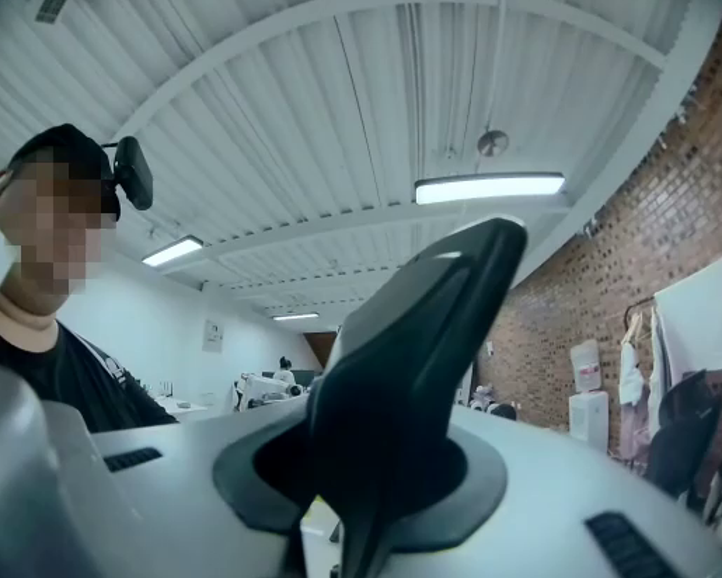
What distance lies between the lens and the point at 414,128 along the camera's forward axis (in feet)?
4.347

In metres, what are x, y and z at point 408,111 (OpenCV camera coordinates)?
(0.327, -1.224, 1.204)

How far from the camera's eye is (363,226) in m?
2.120

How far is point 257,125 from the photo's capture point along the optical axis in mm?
1232

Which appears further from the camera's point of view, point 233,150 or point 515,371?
point 515,371

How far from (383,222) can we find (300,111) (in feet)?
4.006

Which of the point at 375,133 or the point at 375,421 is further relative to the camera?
the point at 375,133

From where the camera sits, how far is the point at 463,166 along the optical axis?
1618 mm

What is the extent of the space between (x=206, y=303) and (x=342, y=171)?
3709 millimetres

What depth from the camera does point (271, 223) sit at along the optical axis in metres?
2.324

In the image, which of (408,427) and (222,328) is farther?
(222,328)

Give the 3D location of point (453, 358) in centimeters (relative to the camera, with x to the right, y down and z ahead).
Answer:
(3.3, 2.5, 7.1)

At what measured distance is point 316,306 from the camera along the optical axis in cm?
531.7

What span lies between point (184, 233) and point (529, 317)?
5.130 meters

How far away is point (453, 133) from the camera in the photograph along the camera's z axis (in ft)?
4.384

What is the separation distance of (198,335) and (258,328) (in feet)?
5.281

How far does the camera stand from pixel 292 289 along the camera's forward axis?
3.927 metres

